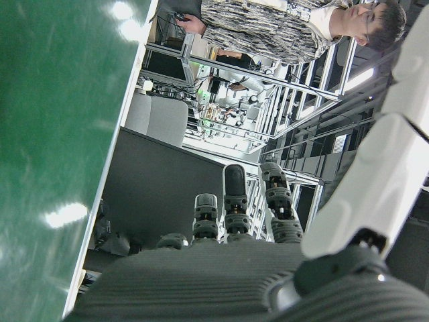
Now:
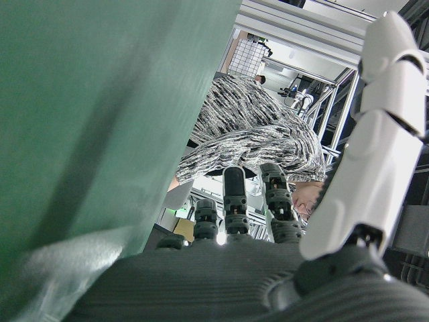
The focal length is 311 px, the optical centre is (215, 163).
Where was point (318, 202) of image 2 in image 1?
on the gripper
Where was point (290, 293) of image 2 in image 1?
moved
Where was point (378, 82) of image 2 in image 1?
moved
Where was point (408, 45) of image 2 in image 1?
out of view
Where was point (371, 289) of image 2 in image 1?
on the gripper
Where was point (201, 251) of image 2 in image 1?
on the gripper
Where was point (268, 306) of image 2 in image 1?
moved
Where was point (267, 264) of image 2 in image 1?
on the gripper
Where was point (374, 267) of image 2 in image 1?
on the gripper
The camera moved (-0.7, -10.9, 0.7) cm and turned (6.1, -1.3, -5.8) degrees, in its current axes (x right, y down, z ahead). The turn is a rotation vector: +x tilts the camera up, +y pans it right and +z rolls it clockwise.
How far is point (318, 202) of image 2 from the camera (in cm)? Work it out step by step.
In image 1: it moves with the camera, so can't triangulate
Depth by eye ≈ 8.8 cm
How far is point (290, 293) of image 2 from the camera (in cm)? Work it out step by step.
In image 1: it moved, so can't triangulate
Depth by eye ≈ 8.3 cm
